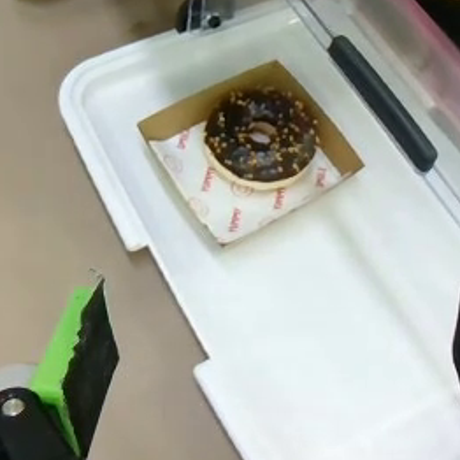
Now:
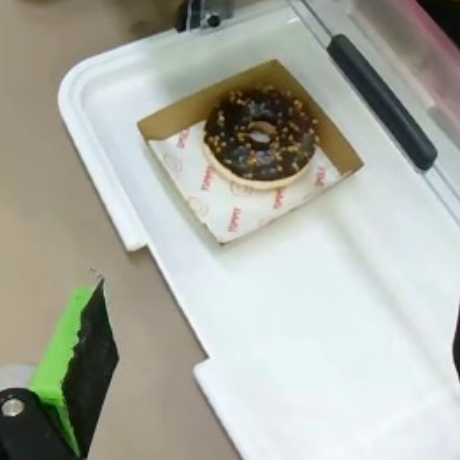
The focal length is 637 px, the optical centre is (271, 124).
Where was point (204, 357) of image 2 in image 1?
[204, 357]
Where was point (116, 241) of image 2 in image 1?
[117, 241]
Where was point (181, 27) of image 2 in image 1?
[182, 27]
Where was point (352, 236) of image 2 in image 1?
[352, 236]
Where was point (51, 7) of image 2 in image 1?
[52, 8]
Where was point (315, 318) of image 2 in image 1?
[315, 318]
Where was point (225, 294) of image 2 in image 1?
[225, 294]
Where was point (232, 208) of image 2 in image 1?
[233, 208]
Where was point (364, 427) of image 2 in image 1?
[364, 427]
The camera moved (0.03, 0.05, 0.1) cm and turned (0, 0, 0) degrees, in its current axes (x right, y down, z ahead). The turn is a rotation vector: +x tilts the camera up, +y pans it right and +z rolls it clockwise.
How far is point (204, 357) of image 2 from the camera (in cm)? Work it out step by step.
In image 1: (204, 357)
Lens distortion: too large to triangulate
Estimated depth ≈ 44.3 cm
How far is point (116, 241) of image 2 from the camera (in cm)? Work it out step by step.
In image 1: (117, 241)
Lens distortion: too large to triangulate
Estimated depth ≈ 48.5 cm
